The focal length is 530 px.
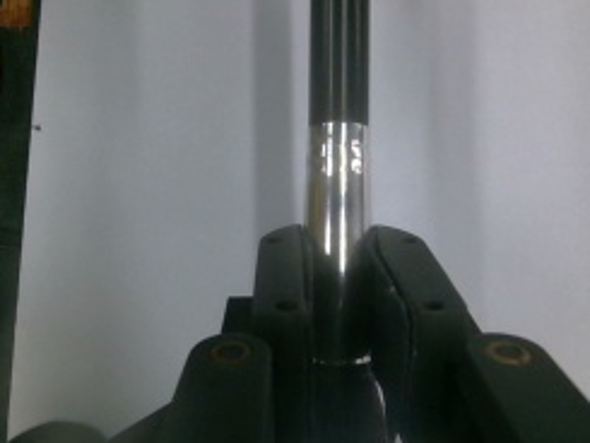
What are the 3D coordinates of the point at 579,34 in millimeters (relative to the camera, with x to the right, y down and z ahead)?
(91, -60, 169)

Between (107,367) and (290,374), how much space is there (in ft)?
0.375

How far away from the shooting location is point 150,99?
173 millimetres

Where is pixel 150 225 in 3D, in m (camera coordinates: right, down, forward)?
(-0.047, 0.001, 0.168)

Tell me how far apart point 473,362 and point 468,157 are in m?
0.114

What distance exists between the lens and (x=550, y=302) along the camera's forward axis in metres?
0.161

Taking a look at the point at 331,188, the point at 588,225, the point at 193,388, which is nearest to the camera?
the point at 193,388

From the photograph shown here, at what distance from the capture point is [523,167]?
16.6 cm

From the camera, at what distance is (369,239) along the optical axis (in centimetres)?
9.2

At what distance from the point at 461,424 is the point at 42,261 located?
14.6 cm

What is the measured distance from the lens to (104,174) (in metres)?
0.171

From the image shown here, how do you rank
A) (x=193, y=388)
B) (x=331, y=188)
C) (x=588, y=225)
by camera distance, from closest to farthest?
(x=193, y=388)
(x=331, y=188)
(x=588, y=225)

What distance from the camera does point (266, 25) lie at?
174 millimetres

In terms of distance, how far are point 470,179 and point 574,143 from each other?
35 mm

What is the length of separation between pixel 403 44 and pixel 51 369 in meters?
0.154

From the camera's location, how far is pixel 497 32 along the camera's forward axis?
6.72 inches

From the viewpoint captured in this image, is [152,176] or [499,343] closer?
[499,343]

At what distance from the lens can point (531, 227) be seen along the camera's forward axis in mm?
163

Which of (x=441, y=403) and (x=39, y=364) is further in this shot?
(x=39, y=364)

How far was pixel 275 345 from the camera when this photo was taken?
0.070m

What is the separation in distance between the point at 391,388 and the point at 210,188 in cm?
10.7

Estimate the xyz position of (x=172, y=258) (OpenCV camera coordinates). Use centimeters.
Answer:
(-3.9, 1.2, 16.7)

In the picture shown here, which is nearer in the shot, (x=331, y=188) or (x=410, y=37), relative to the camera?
(x=331, y=188)
